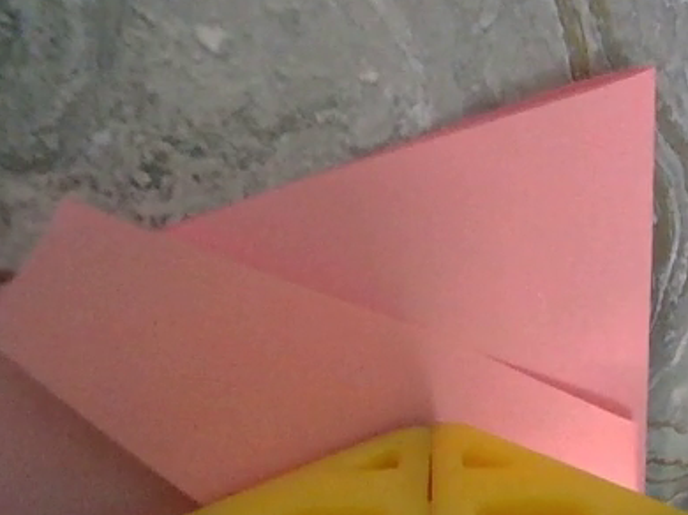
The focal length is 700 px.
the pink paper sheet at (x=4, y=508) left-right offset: Left 0.04 m.
